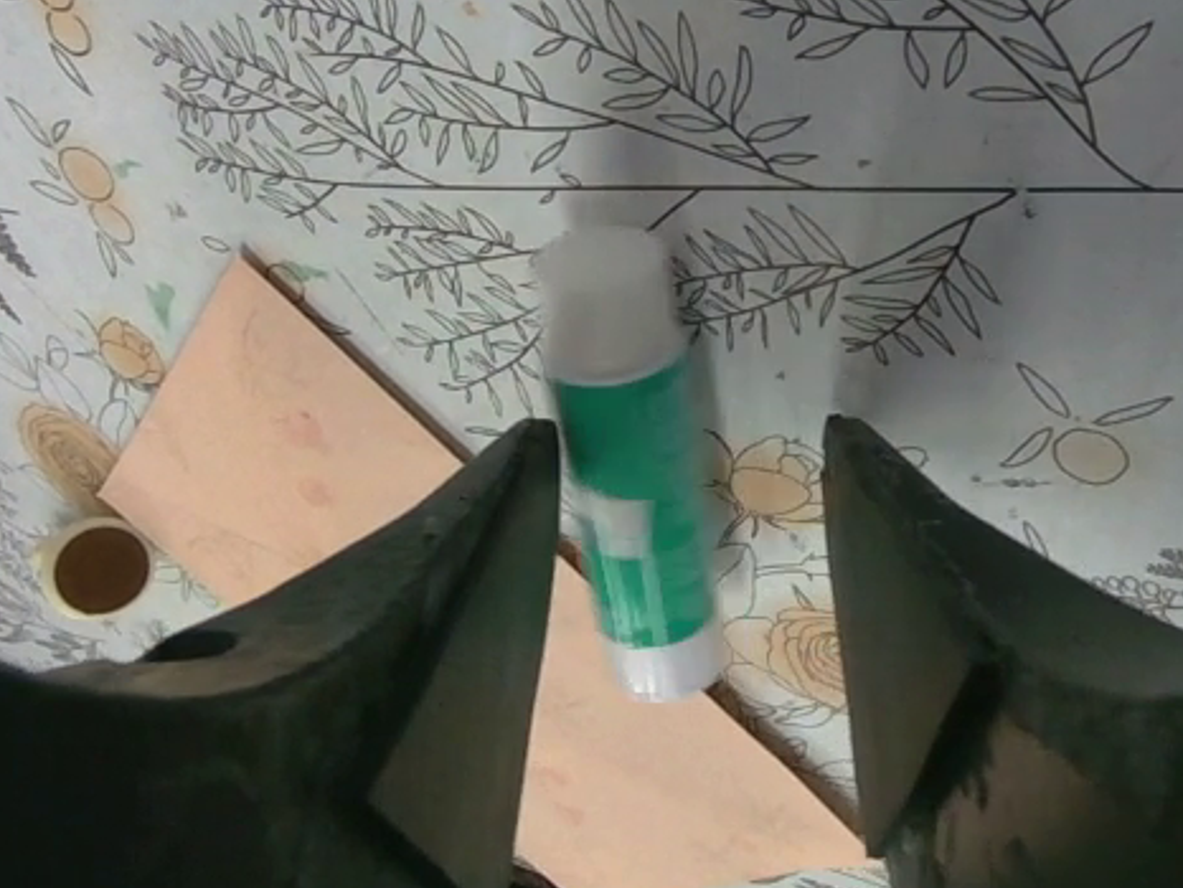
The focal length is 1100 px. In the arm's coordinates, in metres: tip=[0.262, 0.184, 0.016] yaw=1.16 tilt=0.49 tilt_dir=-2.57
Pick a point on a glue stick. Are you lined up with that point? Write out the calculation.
Glue stick: at (613, 341)
Spot straight below the gripper: (687, 443)
Error right in the image ≈ -0.010 m
Error up in the image ≈ 0.014 m
Image right, in the arm's axes = (cos(yaw), sin(yaw)) = (cos(1.16), sin(1.16)) = (0.399, 0.917)
Image up, in the arm's axes = (-sin(yaw), cos(yaw)) = (-0.917, 0.399)
Move = error right · image right + error up · image up = -0.010 · (0.399, 0.917) + 0.014 · (-0.917, 0.399) = (-0.017, -0.004) m
Target = tip + move = (0.262, 0.184) + (-0.017, -0.004) = (0.245, 0.180) m
Length of the move = √((-0.017)² + (-0.004)²) = 0.017 m
Lined up (within 0.02 m)? 0.017 < 0.02, so yes
